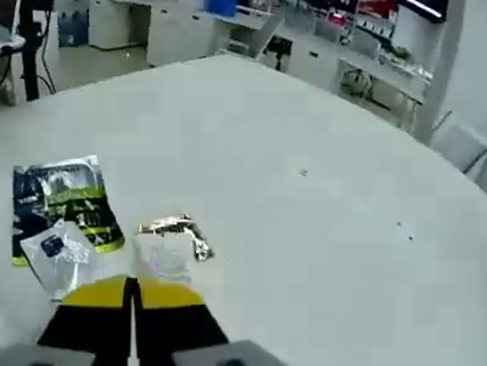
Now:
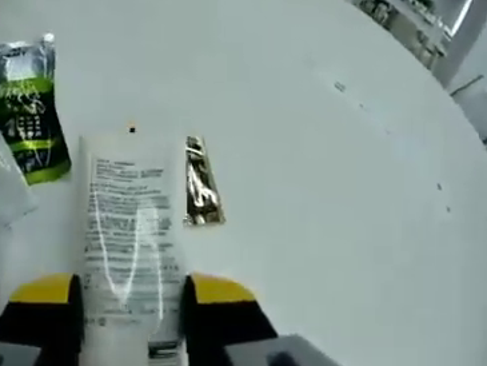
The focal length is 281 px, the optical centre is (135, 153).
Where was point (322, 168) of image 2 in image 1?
[287, 232]
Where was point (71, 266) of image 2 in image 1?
hidden
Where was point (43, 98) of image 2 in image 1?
[99, 201]
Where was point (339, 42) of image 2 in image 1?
[309, 133]
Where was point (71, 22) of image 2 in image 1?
[106, 145]
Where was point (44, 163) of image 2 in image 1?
[106, 240]
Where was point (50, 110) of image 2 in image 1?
[105, 208]
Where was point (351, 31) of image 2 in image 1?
[321, 119]
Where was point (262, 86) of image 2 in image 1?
[243, 184]
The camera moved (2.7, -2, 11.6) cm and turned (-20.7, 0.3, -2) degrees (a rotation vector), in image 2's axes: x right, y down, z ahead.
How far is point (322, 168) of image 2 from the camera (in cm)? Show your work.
Match in image 1: (287, 232)
Lens distortion: too large to triangulate
Estimated depth ~ 19.2 cm
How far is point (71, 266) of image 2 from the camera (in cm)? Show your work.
Match in image 1: hidden, so can't triangulate
Estimated depth ~ 14.1 cm
